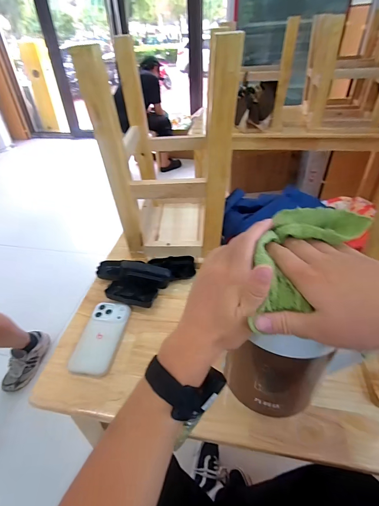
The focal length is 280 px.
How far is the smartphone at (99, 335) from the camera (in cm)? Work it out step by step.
Edge pixels: (117, 303), (84, 375)
True span parallel to the image plane ~ 15.1 cm
Span in pixels = sqrt((117 - 84)**2 + (375 - 303)**2) = 79 px
Distance from the camera = focal length * true span / span in pixels = 280 * 15.1 / 79 = 53.5 cm
